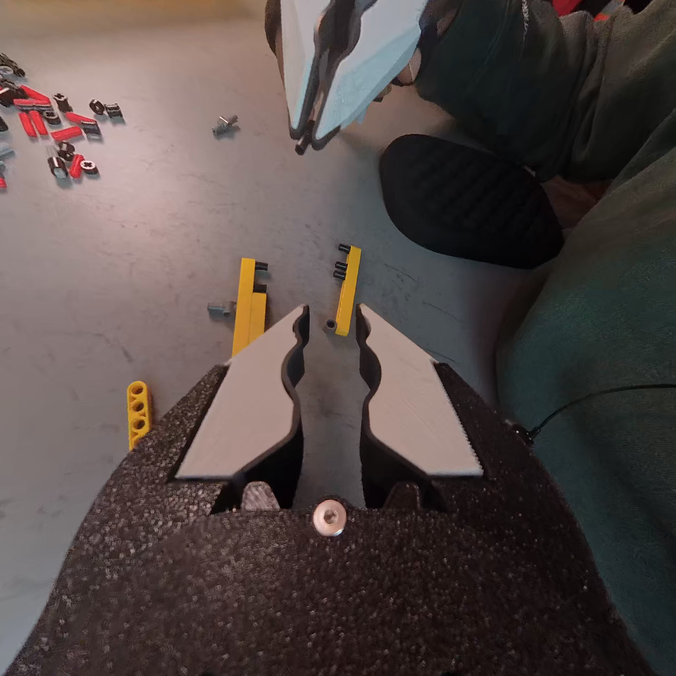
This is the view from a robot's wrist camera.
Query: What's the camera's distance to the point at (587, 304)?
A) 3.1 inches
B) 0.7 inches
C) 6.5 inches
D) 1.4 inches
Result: C
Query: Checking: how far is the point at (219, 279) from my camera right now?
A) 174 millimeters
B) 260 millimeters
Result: A
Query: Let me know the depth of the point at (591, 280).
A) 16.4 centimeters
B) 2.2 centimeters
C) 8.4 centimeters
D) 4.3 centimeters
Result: A
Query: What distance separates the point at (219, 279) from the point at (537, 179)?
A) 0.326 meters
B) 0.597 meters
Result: A
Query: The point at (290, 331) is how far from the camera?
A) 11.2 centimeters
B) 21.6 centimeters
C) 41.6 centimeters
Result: A
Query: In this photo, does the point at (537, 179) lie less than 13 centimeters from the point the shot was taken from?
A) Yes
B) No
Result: B
